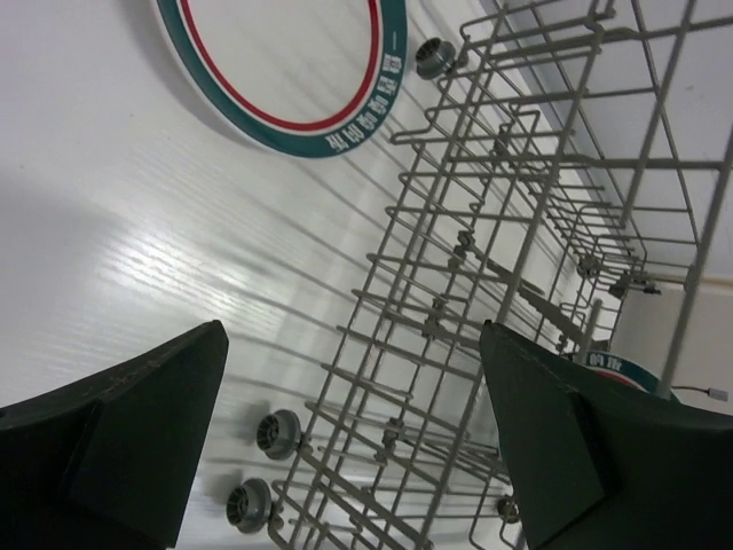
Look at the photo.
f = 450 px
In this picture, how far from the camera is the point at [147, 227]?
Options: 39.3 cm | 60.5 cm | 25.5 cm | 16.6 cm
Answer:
25.5 cm
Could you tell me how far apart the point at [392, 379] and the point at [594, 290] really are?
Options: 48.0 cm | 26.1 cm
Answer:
48.0 cm
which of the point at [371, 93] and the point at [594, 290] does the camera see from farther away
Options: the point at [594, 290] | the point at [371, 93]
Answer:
the point at [594, 290]
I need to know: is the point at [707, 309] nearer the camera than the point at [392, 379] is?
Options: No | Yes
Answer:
No
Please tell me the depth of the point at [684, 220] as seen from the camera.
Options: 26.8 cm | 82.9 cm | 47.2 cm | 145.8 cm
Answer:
82.9 cm
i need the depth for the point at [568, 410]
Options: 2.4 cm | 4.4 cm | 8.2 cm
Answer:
8.2 cm
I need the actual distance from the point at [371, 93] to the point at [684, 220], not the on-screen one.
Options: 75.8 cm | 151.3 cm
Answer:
75.8 cm
